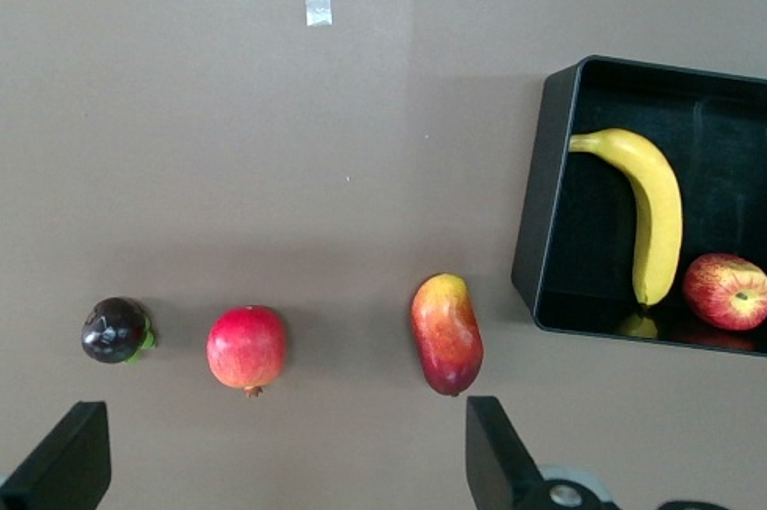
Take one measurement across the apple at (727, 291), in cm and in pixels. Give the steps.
True size ≈ 7.1 cm
Opposite edges: (711, 324), (744, 258)
Apparent size = √((744 - 711)² + (324 - 258)²) = 74 px
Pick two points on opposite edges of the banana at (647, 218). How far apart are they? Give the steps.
True size ≈ 16.3 cm
Opposite edges: (607, 128), (674, 278)
Apparent size = √((674 - 607)² + (278 - 128)²) = 164 px
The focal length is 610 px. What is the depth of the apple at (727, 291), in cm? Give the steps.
Depth = focal length · true size / apparent size = 610 · 7.1 / 74 = 58.5 cm
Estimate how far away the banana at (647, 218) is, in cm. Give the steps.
Depth = focal length · true size / apparent size = 610 · 16.3 / 164 = 60.6 cm
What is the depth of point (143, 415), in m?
0.639
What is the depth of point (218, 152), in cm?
60.2
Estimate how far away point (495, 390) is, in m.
0.640
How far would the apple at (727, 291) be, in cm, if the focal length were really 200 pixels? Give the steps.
Depth = focal length · true size / apparent size = 200 · 7.1 / 74 = 19.2 cm
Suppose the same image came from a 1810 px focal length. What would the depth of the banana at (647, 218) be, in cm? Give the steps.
Depth = focal length · true size / apparent size = 1810 · 16.3 / 164 = 179.9 cm
